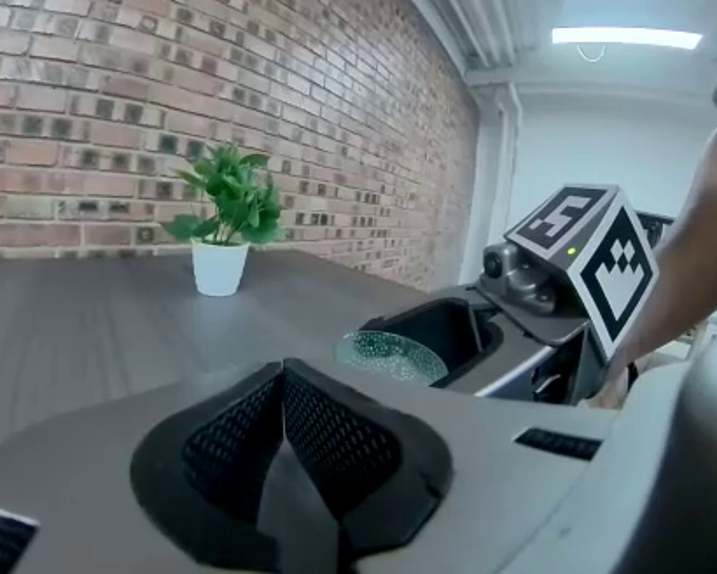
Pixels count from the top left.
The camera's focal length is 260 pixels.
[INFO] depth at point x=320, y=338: 39.1 cm
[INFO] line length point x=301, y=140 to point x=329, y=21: 54.3 cm
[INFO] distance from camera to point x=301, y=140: 81.0 cm
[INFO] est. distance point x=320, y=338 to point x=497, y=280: 26.5 cm
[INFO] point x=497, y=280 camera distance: 18.8 cm
